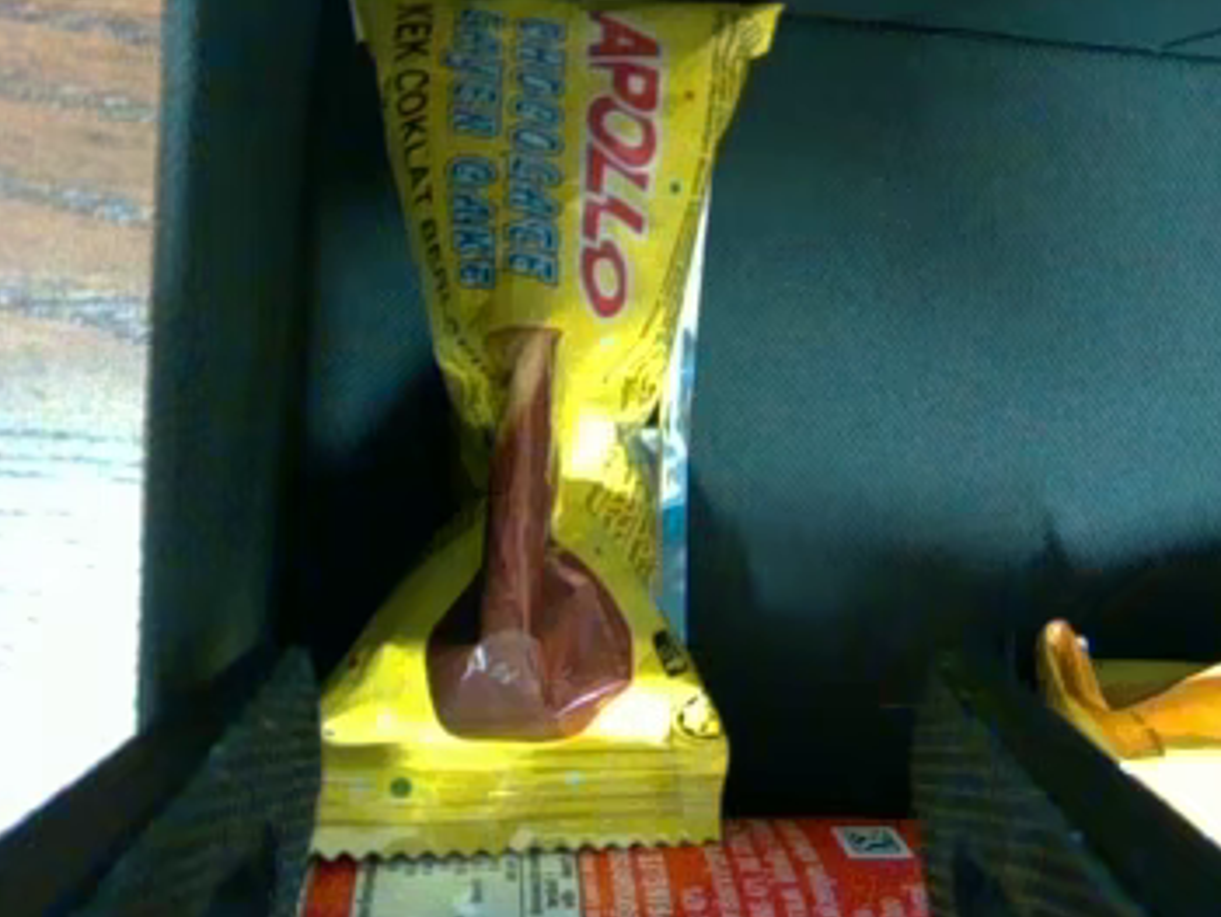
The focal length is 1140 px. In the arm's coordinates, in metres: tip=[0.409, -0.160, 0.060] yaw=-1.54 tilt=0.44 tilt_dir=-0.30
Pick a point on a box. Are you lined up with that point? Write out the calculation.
Box: pixel (1208, 305)
Going straight down, the gripper lands at: (558, 600)
Offset right in the image ≈ 0.102 m
Offset up in the image ≈ 0.031 m
Image right, in the arm's axes = (cos(yaw), sin(yaw)) = (cos(-1.54), sin(-1.54)) = (0.031, -1.000)
Image up, in the arm's axes = (-sin(yaw), cos(yaw)) = (1.000, 0.031)
Move = offset right * image right + offset up * image up = 0.102 * (0.031, -1.000) + 0.031 * (1.000, 0.031) = (0.034, -0.101) m
Target = tip + move = (0.409, -0.160) + (0.034, -0.101) = (0.443, -0.261) m
Distance to move = sqrt(0.034^2 + (-0.101)^2) = 0.107 m
Lined up (within 0.02 m)? 0.107 >= 0.02, so no
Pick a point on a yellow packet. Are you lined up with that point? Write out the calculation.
Yellow packet: pixel (518, 720)
Going straight down, the gripper lands at: (558, 600)
Offset right in the image ≈ -0.004 m
Offset up in the image ≈ -0.014 m
Image right, in the arm's axes = (cos(yaw), sin(yaw)) = (cos(-1.54), sin(-1.54)) = (0.031, -1.000)
Image up, in the arm's axes = (-sin(yaw), cos(yaw)) = (1.000, 0.031)
Move = offset right * image right + offset up * image up = -0.004 * (0.031, -1.000) + (-0.014) * (1.000, 0.031) = (-0.014, 0.004) m
Target = tip + move = (0.409, -0.160) + (-0.014, 0.004) = (0.395, -0.156) m
Distance to move = sqrt((-0.014)^2 + 0.004^2) = 0.015 m
Lined up (within 0.02 m)? 0.015 < 0.02, so yes
